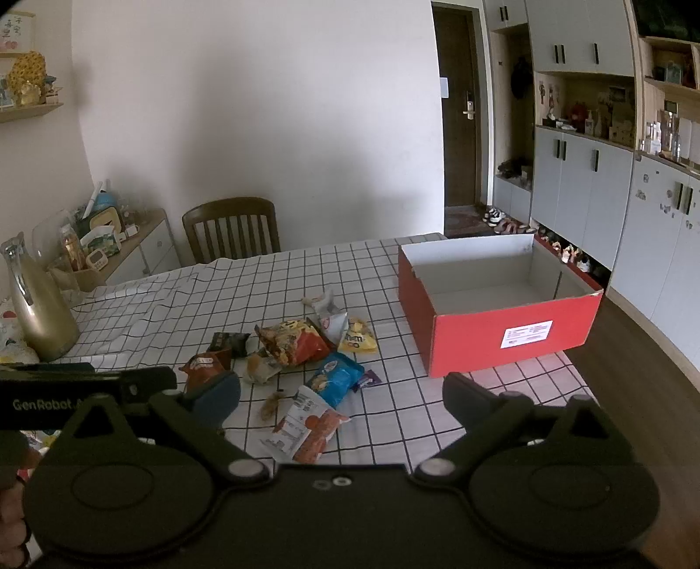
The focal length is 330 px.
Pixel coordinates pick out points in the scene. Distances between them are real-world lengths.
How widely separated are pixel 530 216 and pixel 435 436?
104.94 inches

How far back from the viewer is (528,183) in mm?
2321

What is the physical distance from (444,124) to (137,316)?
3011 millimetres

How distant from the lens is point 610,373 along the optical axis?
118.7 centimetres

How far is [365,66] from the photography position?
3.533 feet

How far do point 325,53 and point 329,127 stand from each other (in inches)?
12.91

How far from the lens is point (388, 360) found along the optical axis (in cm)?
46.2

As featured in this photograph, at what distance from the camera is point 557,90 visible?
5.830 feet

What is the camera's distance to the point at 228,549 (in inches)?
1.37

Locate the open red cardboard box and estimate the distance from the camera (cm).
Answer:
(512, 337), 38.7 cm

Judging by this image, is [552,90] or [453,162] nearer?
[552,90]

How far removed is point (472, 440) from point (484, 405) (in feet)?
0.10

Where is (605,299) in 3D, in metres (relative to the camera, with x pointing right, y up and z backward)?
(1.732, -0.008, -1.635)

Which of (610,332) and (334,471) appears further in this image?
(610,332)

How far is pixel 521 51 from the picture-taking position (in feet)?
6.66

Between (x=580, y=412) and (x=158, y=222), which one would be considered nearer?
(x=580, y=412)

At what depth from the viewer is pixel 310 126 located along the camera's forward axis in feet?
3.92

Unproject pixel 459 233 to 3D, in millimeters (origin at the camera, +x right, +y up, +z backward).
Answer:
(993, 552, -2636)
